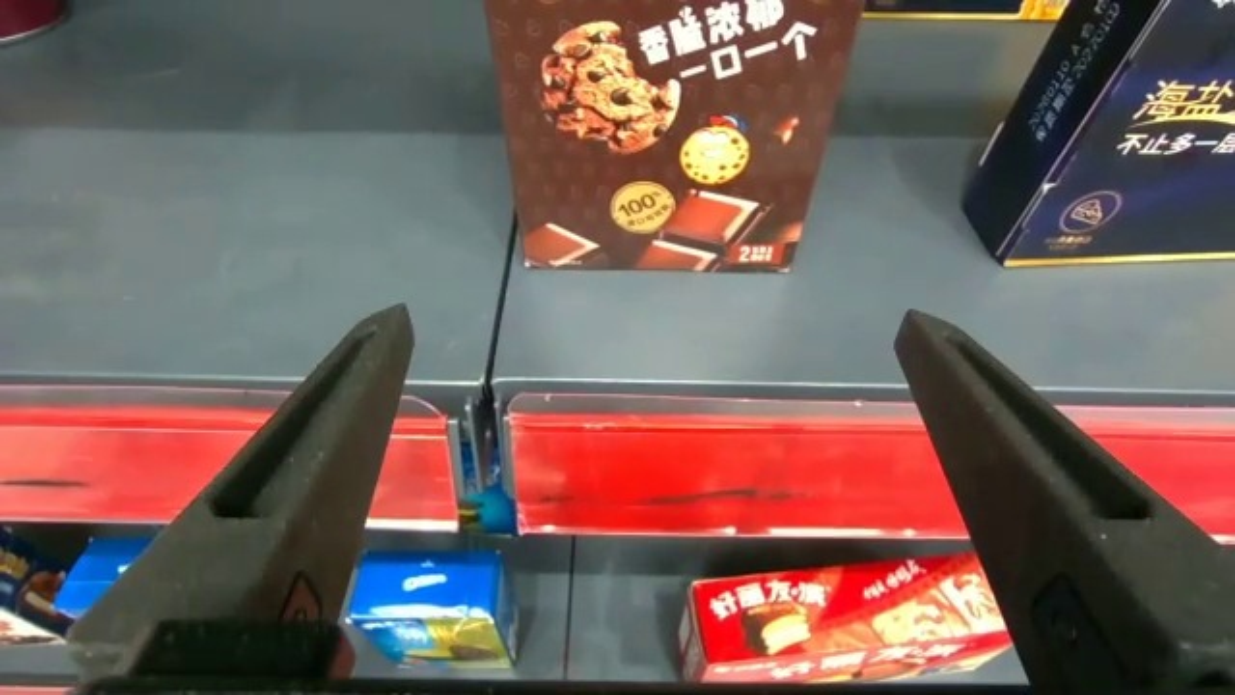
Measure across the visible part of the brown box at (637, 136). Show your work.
Physical span ≈ 9.2 cm
Edges: (508, 136), (826, 136)
Span in pixels = 826 - 508 = 318 px
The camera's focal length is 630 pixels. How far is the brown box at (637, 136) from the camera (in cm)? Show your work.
Depth = focal length · physical span / span in pixels = 630 · 9.2 / 318 = 18.2 cm
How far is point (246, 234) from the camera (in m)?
0.230
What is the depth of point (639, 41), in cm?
16.3
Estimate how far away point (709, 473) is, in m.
0.193
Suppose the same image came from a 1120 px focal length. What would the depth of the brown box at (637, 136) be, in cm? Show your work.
Depth = focal length · physical span / span in pixels = 1120 · 9.2 / 318 = 32.4 cm
